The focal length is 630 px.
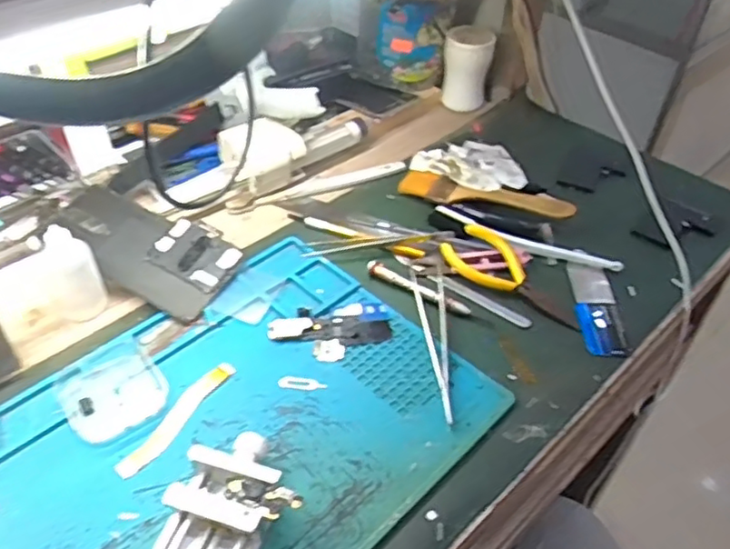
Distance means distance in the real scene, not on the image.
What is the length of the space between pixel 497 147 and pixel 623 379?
27.2 cm

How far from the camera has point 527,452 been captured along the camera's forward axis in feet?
1.397

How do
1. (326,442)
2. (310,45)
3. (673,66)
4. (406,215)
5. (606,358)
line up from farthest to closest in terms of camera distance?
(673,66) → (310,45) → (406,215) → (606,358) → (326,442)

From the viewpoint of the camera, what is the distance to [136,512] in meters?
0.387

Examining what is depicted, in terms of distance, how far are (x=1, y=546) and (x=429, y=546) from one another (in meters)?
0.253

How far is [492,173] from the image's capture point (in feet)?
2.059

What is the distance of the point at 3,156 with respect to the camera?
65.7cm

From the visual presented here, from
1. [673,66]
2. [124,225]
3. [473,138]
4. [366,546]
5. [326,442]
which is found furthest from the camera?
[673,66]

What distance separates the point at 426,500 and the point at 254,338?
179 millimetres

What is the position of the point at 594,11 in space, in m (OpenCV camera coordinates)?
(0.480, -0.551, 1.322)

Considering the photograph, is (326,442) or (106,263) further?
(106,263)

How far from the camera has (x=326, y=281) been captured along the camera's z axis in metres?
0.534

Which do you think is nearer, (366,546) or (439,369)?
(366,546)

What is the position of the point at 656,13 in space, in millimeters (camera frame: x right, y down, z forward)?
(569, -509, 1229)

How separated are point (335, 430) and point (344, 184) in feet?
0.939

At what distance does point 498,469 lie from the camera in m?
0.413

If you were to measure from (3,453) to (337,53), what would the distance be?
2.226 feet

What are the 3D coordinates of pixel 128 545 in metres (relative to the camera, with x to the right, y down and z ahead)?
(-0.140, 0.160, 0.373)

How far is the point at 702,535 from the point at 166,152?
149.8 cm

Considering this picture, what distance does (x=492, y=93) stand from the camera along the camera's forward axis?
767mm

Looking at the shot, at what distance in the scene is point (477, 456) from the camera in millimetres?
419

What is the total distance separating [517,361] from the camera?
483 mm

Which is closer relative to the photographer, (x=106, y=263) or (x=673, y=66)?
(x=106, y=263)
